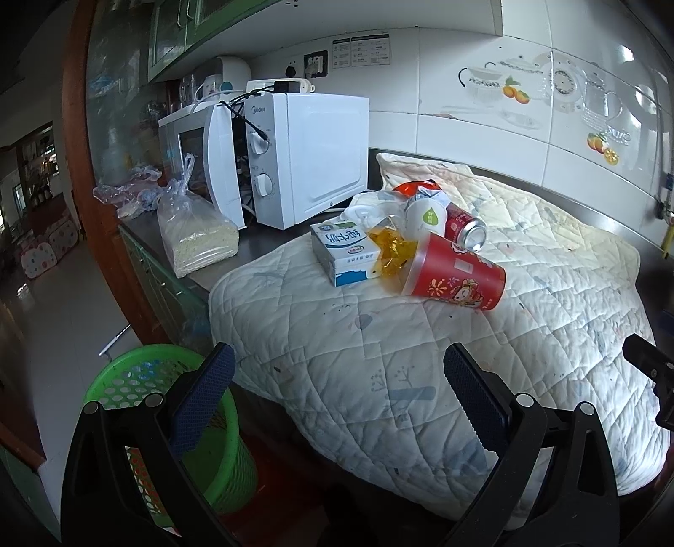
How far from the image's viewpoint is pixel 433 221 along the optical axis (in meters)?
0.359

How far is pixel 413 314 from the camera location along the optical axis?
0.289m

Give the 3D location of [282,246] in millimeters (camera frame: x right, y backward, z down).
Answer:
(-95, -418, -42)

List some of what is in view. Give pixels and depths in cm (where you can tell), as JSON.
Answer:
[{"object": "green mesh basket", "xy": [212, 459]}, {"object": "red paper cup", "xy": [457, 280], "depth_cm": 26.3}, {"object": "white quilted cloth", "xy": [421, 358], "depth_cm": 23.6}, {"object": "white microwave", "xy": [308, 156], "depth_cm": 42.6}, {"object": "crumpled yellow wrapper", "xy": [390, 248], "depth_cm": 31.6}]

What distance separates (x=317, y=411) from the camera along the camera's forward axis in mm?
258

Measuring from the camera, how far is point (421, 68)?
0.466 m

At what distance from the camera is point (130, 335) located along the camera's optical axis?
1.104 m

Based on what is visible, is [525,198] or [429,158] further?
[429,158]

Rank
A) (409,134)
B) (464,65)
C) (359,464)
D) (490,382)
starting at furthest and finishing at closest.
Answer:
1. (409,134)
2. (464,65)
3. (359,464)
4. (490,382)

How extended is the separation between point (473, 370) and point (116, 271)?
120.2 cm

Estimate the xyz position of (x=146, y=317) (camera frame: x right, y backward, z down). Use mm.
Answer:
(-908, -955, 211)

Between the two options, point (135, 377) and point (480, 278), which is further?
point (135, 377)

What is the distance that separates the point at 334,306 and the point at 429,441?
0.180 m

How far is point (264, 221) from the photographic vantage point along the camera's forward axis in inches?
18.52

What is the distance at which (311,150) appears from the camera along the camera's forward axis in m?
0.429

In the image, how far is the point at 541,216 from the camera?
45.6cm

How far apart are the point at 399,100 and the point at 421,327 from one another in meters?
0.570

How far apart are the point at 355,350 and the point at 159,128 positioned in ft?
3.470
